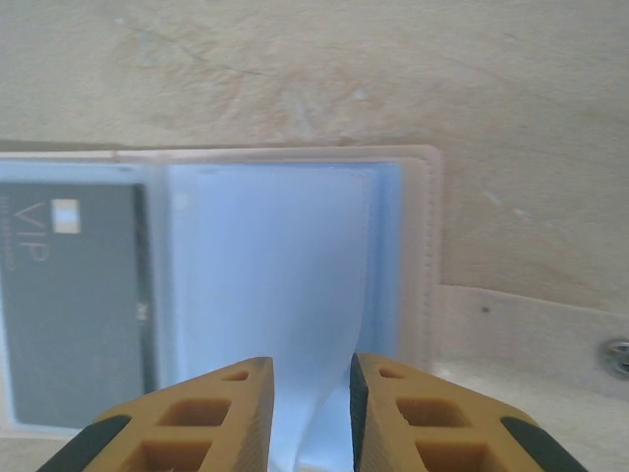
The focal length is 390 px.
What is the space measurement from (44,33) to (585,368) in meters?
0.20

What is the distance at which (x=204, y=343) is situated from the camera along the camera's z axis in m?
0.13

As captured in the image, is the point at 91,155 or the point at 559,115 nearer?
the point at 559,115

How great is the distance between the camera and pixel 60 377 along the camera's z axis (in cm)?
13.8

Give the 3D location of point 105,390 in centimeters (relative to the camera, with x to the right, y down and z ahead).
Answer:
(-7.3, 5.5, 13.5)

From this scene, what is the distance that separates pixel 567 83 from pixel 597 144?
1.9cm

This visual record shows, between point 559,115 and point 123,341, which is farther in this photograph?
point 123,341

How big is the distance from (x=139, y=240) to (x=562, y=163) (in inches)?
5.11

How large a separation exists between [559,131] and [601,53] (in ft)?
0.07

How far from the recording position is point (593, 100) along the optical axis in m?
0.10

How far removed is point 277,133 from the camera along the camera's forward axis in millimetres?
119

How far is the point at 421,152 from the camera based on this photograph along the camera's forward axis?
0.368ft

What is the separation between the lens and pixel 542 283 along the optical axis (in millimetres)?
113

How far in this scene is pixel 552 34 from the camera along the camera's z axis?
0.10m

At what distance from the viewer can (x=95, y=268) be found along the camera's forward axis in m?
0.13

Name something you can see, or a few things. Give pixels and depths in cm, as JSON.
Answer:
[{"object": "open card holder", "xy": [296, 247], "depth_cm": 11.8}]

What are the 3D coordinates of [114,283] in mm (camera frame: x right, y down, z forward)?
(-66, 17, 129)
